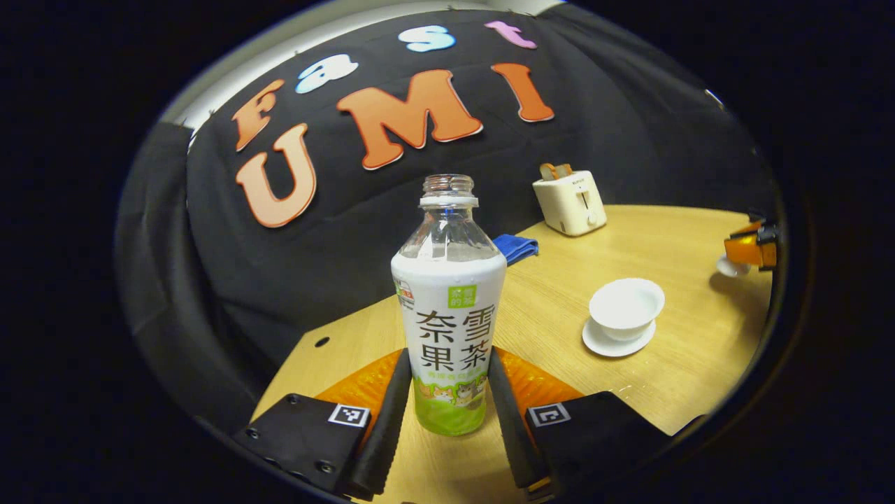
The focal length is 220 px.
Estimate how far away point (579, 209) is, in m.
0.468
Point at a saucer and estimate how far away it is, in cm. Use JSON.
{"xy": [601, 344], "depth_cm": 18.0}
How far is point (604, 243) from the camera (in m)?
0.423
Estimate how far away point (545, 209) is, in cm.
61.2
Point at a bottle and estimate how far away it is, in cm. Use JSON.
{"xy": [449, 263], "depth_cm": 9.0}
